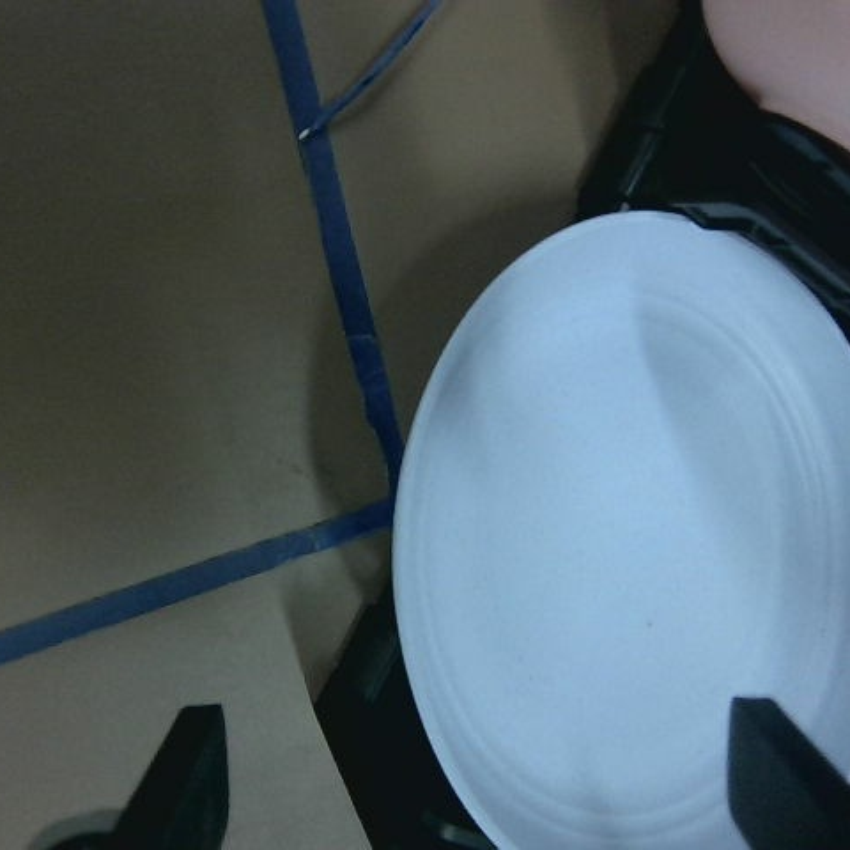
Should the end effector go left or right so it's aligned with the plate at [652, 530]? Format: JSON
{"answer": "right"}

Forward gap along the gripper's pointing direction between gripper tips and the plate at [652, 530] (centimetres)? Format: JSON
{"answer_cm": 11.1}

